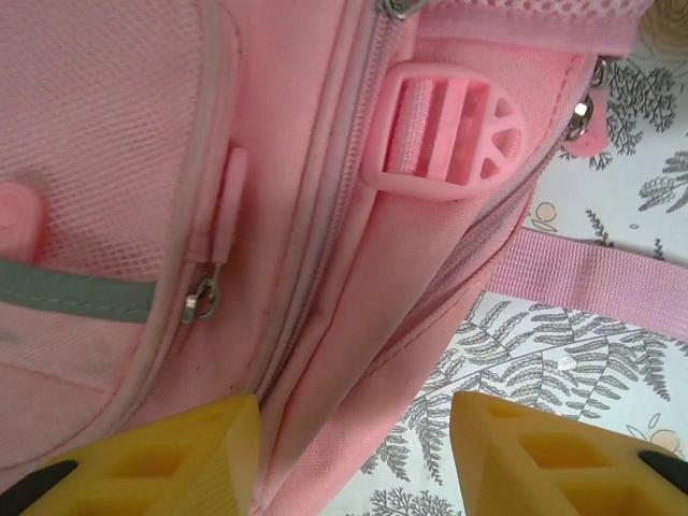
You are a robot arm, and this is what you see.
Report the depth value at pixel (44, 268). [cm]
10.2 cm

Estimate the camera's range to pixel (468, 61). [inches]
4.2 in

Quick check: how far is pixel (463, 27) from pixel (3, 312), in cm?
13.6 cm

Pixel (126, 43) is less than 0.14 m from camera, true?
yes

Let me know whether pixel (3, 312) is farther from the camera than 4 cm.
yes

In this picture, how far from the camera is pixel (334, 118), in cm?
10.5 cm

